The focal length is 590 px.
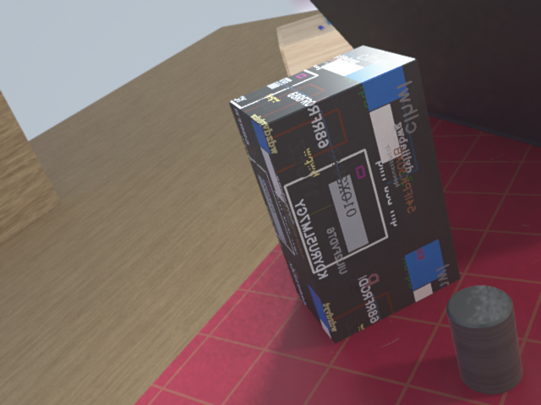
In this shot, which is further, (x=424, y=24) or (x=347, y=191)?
(x=424, y=24)

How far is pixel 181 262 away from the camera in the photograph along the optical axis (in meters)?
2.27

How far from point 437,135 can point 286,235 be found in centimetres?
29.7

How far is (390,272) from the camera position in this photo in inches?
15.65

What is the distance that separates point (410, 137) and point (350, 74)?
5.3cm

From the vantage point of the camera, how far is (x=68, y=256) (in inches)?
103.25

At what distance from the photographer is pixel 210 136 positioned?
3407 mm

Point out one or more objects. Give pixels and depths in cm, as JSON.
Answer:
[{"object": "cylinder", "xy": [485, 339], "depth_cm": 31.1}]

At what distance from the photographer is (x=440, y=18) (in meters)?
0.46

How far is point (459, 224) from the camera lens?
47.9 centimetres

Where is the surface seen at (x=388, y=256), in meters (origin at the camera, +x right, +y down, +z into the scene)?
(0.078, 0.035, 0.392)

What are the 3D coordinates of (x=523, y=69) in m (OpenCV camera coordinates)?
(0.188, -0.099, 0.441)

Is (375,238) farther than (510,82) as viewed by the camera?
No

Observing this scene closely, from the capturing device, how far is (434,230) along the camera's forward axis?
1.304ft

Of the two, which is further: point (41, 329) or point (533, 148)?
point (41, 329)

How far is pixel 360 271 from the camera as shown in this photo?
38.9 cm

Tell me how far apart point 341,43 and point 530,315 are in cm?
138.2

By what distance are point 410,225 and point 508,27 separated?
0.15 meters
